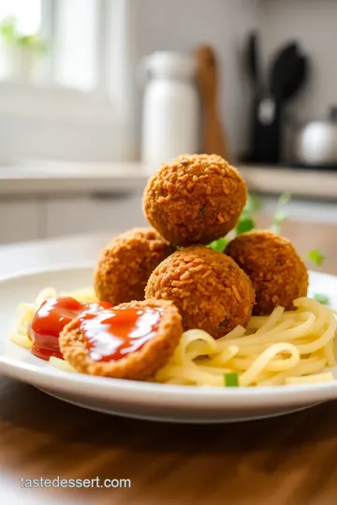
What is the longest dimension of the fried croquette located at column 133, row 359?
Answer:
Roughly 5.2 cm
